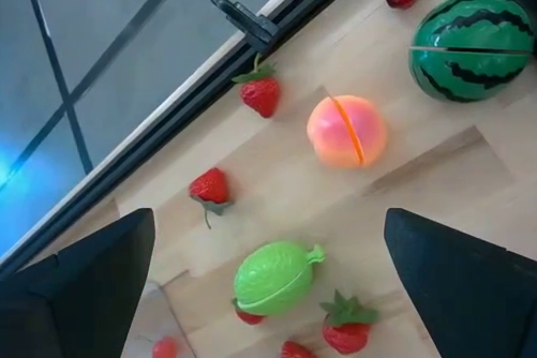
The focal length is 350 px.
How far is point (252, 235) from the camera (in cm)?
31.5
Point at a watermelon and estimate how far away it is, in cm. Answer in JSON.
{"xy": [471, 42], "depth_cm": 18.1}
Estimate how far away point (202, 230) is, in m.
0.347
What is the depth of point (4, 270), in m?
0.545
